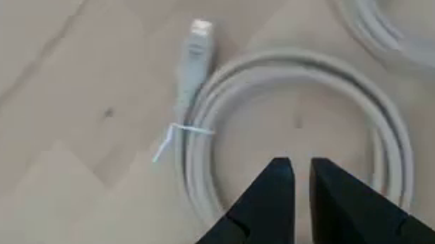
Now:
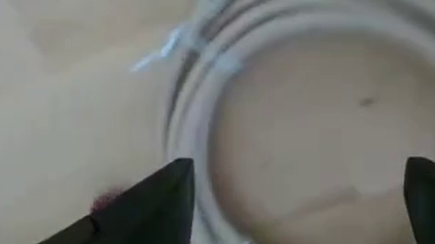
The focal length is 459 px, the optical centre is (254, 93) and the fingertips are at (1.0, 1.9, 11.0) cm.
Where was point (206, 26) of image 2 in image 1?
[186, 117]
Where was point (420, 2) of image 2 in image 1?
[299, 54]
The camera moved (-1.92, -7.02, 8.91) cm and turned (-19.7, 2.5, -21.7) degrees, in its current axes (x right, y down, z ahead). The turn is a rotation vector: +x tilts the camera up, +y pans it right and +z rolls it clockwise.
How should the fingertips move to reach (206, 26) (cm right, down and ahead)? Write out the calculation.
In image 1: (186, 117)
Lens distortion: small
With the camera's turn undone = (186, 117) rotated by (19.7, -2.5, 21.7) degrees = (188, -75)
Disparity in y = -75 - 26 = -101 px
Pixels from centre = -75 - 93 = -168 px
Depth = (focal length * move down - pixels from centre * move ahead) / disparity = (459 * (-7.02) - (-168) * 8.91) / (-101) = (-3222.18 - (-1496.88)) / (-101) = -1725.3 / (-101) = 17.1 cm
Right of the camera = (x - centre x) * depth / focal length = (206 - 254) * 17.1 / 459 = -1.8 cm
Down from the camera = (y - centre y) * depth / focal length = (26 - 93) * 17.1 / 459 = -2.5 cm
Offset = (right, down, depth) - fingertips = (-1.8, -2.5, 17.1) - (1.0, 1.9, 11.0) = (-2.8, -4.4, 6.1) cm
If I closed now, would that point be between the fingertips? no
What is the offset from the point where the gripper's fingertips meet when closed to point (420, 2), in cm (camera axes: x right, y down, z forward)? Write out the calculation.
In image 1: (299, 54)
Lens distortion: small
With the camera's turn undone = (299, 54) rotated by (19.7, -2.5, 21.7) degrees = (326, -94)
Disparity in y = -94 - 2 = -96 px
Pixels from centre = -94 - 93 = -187 px
Depth = (focal length * move down - pixels from centre * move ahead) / disparity = (459 * (-7.02) - (-187) * 8.91) / (-96) = (-3222.18 - (-1666.17)) / (-96) = -1556.01 / (-96) = 16.2 cm
Right of the camera = (x - centre x) * depth / focal length = (420 - 254) * 16.2 / 459 = 5.9 cm
Down from the camera = (y - centre y) * depth / focal length = (2 - 93) * 16.2 / 459 = -3.2 cm
Offset = (right, down, depth) - fingertips = (5.9, -3.2, 16.2) - (1.0, 1.9, 11.0) = (4.9, -5.1, 5.2) cm
If I closed now, would that point be between the fingertips? no
